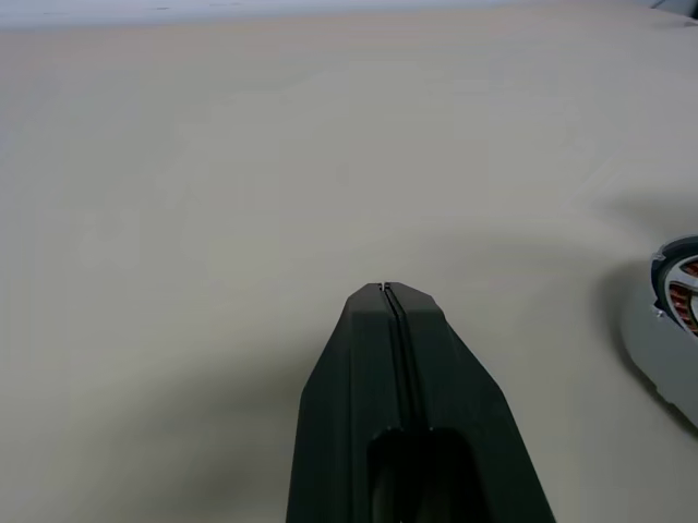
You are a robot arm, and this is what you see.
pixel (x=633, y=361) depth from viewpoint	16.6 cm
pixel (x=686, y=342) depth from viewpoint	14.3 cm
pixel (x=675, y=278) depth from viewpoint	15.8 cm
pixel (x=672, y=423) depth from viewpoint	15.0 cm
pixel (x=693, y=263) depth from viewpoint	16.3 cm
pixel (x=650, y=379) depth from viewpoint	16.2 cm
